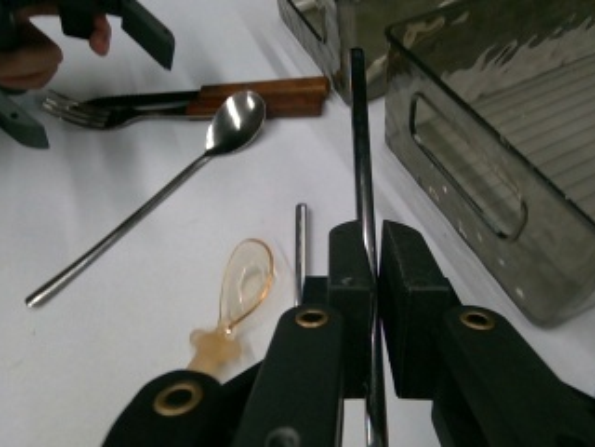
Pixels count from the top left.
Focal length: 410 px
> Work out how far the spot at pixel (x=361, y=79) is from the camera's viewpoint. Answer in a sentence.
The depth of the spot at pixel (x=361, y=79) is 5.6in.
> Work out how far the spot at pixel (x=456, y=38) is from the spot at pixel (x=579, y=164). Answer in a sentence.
The Euclidean distance from the spot at pixel (x=456, y=38) to the spot at pixel (x=579, y=164) measures 4.1in.
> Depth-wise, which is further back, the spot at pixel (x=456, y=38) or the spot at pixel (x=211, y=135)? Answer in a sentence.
Depth comparison of the spot at pixel (x=456, y=38) and the spot at pixel (x=211, y=135): the farther is the spot at pixel (x=211, y=135).
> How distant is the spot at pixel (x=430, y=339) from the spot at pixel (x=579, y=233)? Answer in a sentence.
From the spot at pixel (x=579, y=233) to the spot at pixel (x=430, y=339) it is 3.8in.
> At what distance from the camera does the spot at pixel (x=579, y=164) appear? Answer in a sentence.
From the lens, the spot at pixel (x=579, y=164) is about 9.0in away.
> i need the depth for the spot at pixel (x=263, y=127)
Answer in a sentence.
The depth at the spot at pixel (x=263, y=127) is 11.3in.
